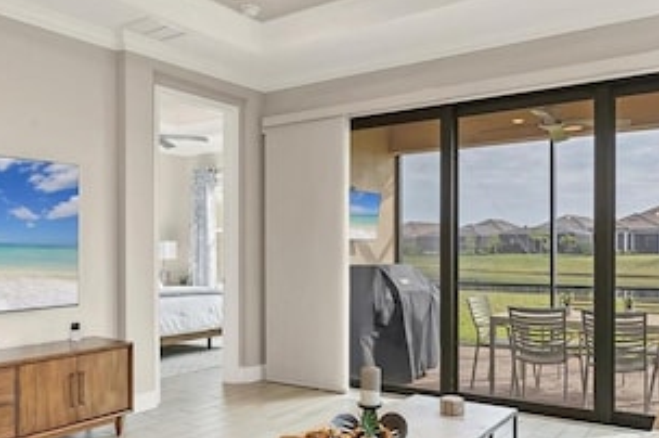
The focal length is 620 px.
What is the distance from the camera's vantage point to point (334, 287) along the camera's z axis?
5238 mm

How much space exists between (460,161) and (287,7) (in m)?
1.73

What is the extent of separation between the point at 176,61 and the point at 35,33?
1.03 meters

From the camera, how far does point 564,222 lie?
14.0 ft

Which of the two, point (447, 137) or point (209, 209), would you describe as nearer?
point (447, 137)

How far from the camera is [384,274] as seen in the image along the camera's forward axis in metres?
5.20

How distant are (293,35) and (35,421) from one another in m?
3.11

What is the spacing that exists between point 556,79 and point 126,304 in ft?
11.3

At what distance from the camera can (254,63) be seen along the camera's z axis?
17.2ft

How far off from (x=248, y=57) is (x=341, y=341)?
8.00 feet

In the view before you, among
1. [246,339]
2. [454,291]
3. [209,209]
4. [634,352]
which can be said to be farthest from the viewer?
[209,209]

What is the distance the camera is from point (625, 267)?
157 inches

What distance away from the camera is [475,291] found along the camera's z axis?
4697 millimetres

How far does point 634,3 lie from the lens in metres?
3.74

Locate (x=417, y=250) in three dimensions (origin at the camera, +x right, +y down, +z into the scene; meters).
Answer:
(0.74, 0.25, 5.04)

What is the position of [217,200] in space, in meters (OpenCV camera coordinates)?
(-1.64, -0.29, 9.65)

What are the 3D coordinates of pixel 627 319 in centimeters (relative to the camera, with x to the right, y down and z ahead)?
(198, 67, 396)

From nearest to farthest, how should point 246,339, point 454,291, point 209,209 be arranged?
point 454,291 → point 246,339 → point 209,209

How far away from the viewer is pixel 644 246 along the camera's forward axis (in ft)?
12.9

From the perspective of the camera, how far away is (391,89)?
196 inches

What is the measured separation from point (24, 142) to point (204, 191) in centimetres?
532

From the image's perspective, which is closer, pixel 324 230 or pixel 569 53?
pixel 569 53

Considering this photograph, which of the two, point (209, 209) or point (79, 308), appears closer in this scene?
point (79, 308)
